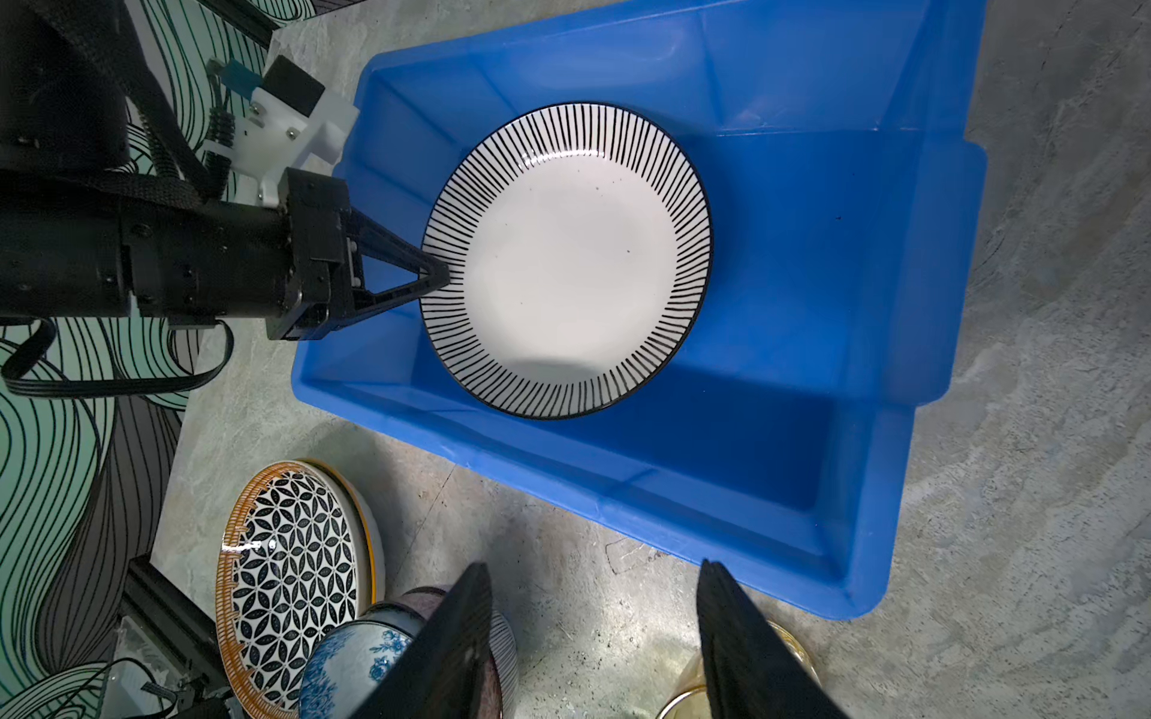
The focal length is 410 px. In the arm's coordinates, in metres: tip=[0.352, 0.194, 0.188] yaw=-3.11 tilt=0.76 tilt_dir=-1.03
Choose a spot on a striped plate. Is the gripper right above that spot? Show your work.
Striped plate: pixel (567, 261)
Where the gripper would land: (673, 515)
Gap right in the picture ≈ -0.089 m
Gap up in the picture ≈ 0.150 m
Picture right, in the arm's axes = (cos(yaw), sin(yaw)) = (cos(-3.11), sin(-3.11)) = (-1.000, -0.032)
Picture up, in the arm's axes = (-sin(yaw), cos(yaw)) = (0.032, -1.000)
Move = gap right × picture right + gap up × picture up = -0.089 × (-1.000, -0.032) + 0.150 × (0.032, -1.000) = (0.094, -0.147) m
Target = tip + move = (0.352, 0.194) + (0.094, -0.147) = (0.446, 0.047) m
Distance to move = √(0.094² + (-0.147)²) = 0.174 m
Lined up (within 0.02 m)? 0.174 ≥ 0.02, so no
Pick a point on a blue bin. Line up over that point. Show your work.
Blue bin: pixel (810, 561)
Where the gripper would land: (673, 515)
Gap right in the picture ≈ 0.051 m
Gap up in the picture ≈ -0.014 m
Picture right, in the arm's axes = (cos(yaw), sin(yaw)) = (cos(-3.11), sin(-3.11)) = (-1.000, -0.032)
Picture up, in the arm's axes = (-sin(yaw), cos(yaw)) = (0.032, -1.000)
Move = gap right × picture right + gap up × picture up = 0.051 × (-1.000, -0.032) + (-0.014) × (0.032, -1.000) = (-0.051, 0.012) m
Target = tip + move = (0.352, 0.194) + (-0.051, 0.012) = (0.301, 0.206) m
Distance to move = √((-0.051)² + 0.012²) = 0.052 m
Lined up to begin with (within 0.02 m)? 0.052 ≥ 0.02, so no
